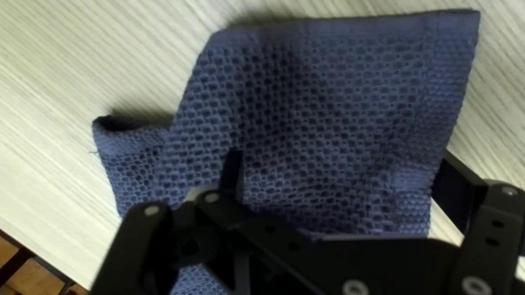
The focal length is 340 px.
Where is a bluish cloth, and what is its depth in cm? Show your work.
Position in the image: (327, 114)
Edge pixels: (92, 127), (455, 122)
Span in the image = √((455 − 92)² + (127 − 122)²) = 363 px
Physical span ≈ 18.9 cm
Depth = focal length × physical span ÷ span in the image = 340 × 18.9 ÷ 363 = 17.7 cm
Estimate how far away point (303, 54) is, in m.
0.156
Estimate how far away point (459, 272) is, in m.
0.072
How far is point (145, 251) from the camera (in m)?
0.087
